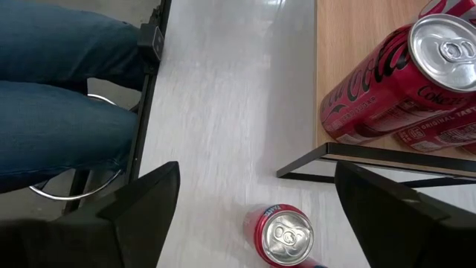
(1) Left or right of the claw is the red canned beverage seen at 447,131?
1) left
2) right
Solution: 2
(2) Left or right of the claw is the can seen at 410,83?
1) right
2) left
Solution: 1
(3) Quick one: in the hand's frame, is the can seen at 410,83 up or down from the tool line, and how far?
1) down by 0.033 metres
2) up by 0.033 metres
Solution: 2
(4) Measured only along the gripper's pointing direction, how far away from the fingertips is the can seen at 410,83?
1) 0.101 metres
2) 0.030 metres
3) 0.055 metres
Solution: 3
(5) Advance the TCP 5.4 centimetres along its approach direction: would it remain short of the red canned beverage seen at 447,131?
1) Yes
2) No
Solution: 1
